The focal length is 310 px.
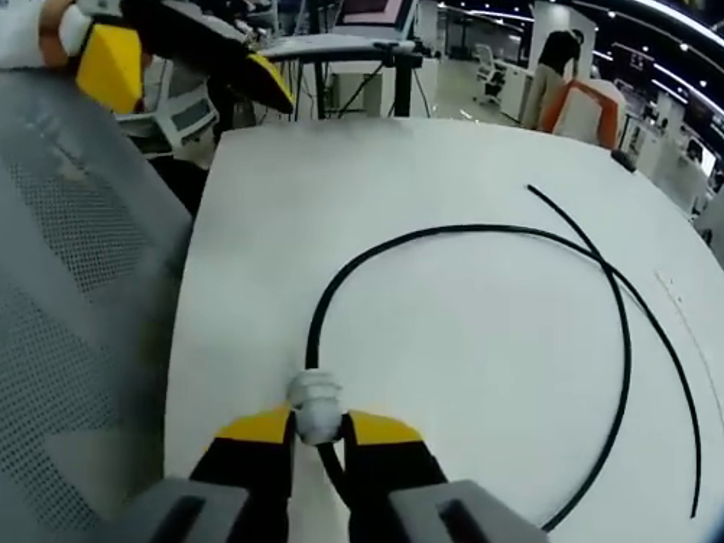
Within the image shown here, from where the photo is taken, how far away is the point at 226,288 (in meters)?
0.22

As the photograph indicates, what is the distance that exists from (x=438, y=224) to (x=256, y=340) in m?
0.20

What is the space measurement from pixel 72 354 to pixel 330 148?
38.8cm

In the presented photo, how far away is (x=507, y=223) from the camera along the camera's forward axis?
30.7 centimetres

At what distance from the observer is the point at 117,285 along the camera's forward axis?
0.567 feet

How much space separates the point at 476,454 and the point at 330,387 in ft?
0.34

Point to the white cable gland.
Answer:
[312, 403]

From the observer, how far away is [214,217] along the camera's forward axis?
0.28 metres

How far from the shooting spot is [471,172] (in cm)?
38.4

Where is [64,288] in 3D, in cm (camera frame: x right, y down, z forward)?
(-19.2, 1.0, 12.6)

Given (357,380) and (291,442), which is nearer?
(291,442)

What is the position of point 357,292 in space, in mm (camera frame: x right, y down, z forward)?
(-3, 15, 225)

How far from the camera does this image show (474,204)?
1.067ft

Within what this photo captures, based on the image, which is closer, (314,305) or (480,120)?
(314,305)

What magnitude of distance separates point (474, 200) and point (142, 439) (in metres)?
0.39

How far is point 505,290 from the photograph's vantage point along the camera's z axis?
23.7cm

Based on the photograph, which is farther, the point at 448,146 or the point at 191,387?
the point at 448,146

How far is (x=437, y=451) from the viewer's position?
0.485 feet
